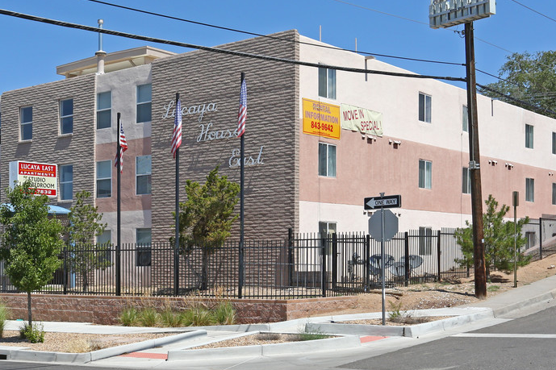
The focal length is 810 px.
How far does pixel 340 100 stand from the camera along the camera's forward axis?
30.7 m

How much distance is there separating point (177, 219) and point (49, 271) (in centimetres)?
605

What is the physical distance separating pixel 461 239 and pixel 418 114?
8628 millimetres

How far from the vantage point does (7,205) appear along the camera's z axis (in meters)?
20.7

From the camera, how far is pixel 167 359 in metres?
17.5

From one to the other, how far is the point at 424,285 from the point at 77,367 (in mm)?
14047

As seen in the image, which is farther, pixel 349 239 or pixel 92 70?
pixel 92 70

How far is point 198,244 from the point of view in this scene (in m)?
27.5

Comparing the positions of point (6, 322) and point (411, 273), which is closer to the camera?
point (6, 322)

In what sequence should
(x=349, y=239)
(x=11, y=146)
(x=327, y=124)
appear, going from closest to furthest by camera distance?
(x=349, y=239)
(x=327, y=124)
(x=11, y=146)

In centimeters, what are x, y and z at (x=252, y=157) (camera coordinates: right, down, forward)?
(-92, -101, 2954)

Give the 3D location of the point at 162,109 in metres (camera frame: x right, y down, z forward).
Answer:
(-4.70, -3.09, 32.55)

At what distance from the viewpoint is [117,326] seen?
2352 centimetres

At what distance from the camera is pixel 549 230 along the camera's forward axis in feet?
144

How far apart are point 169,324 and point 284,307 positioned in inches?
139

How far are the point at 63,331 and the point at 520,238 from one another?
15.5 meters

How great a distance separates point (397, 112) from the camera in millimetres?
34156

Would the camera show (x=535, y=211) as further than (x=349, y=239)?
Yes

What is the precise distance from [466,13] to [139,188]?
15144 mm

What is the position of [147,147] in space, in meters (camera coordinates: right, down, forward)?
(-5.41, -1.57, 33.11)

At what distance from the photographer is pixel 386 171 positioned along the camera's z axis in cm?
3338

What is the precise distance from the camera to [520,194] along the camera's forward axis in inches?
1712

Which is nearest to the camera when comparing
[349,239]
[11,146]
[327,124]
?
[349,239]
